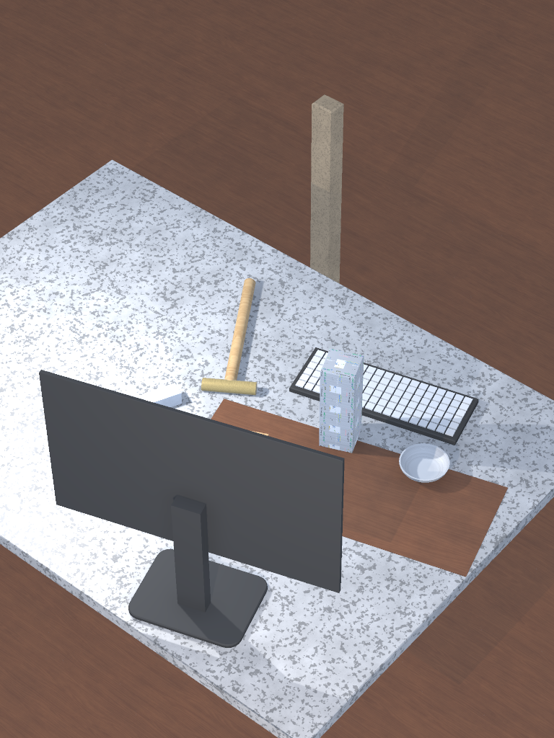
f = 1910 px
Query: Which is the far one, the keyboard at (398, 400) or the monitor at (196, 502)?
Result: the keyboard
Query: Tell me how wide the bowl at (424, 463) is. (in m)
Result: 0.09 meters
Query: The hammer at (236, 351) is how far from the camera? (in m)
Result: 3.90 meters
